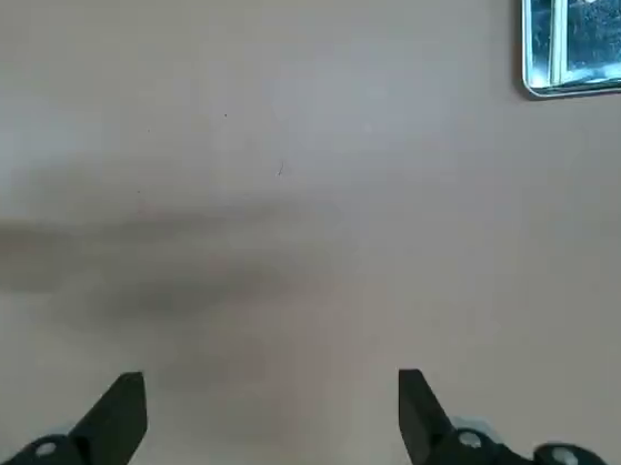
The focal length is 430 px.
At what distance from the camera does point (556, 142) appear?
21.9 in
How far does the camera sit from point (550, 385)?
24.3 in
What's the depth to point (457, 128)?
21.7 in
